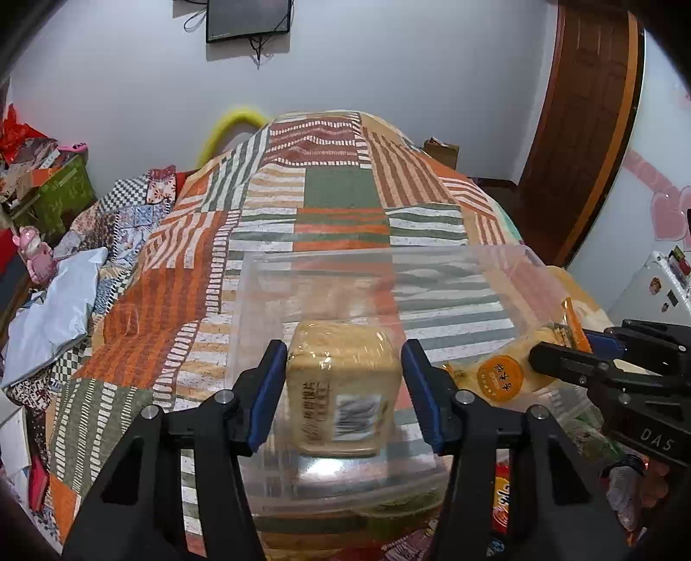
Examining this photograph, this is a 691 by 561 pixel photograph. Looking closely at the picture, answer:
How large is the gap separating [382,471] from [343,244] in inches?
9.33

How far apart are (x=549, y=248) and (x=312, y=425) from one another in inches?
79.54

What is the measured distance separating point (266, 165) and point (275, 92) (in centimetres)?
104.5

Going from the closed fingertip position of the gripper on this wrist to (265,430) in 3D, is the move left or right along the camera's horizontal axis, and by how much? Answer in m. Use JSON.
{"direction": "left", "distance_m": 0.026}

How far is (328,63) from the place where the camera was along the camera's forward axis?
3.356ft

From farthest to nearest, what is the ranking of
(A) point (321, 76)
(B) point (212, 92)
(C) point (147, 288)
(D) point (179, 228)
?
(A) point (321, 76), (B) point (212, 92), (D) point (179, 228), (C) point (147, 288)

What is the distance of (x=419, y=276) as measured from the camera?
28.7 centimetres

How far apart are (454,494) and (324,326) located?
0.309 feet

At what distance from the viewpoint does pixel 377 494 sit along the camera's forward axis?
12.6cm

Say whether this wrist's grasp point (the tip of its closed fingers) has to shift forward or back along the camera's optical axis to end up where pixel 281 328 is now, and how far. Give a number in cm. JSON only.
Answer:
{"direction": "forward", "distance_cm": 9.5}

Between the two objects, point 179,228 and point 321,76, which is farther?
point 321,76

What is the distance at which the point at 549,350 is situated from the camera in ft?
0.359

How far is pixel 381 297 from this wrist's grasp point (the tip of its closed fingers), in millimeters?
135

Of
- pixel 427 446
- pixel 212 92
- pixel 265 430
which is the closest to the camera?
pixel 265 430

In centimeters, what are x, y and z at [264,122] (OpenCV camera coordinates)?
(-42.5, -81.2, 116.3)

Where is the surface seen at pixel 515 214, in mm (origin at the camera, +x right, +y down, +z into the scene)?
(1345, -506, 1759)

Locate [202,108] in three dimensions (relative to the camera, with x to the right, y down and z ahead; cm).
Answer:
(-73.1, -86.2, 99.9)

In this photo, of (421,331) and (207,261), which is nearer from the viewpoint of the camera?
(421,331)

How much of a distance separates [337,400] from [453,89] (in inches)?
71.23

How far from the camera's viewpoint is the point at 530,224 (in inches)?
66.12

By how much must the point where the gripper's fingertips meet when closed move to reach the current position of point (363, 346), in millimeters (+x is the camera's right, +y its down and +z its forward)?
(8, -5, -18)

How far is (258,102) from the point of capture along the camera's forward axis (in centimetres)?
108.5

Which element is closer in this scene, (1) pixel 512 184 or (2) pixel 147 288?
(2) pixel 147 288

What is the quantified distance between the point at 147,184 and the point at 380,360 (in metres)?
0.906

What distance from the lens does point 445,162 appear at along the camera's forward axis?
4.208 ft

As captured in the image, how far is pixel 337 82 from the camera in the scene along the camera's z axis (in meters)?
1.116

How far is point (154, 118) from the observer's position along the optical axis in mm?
917
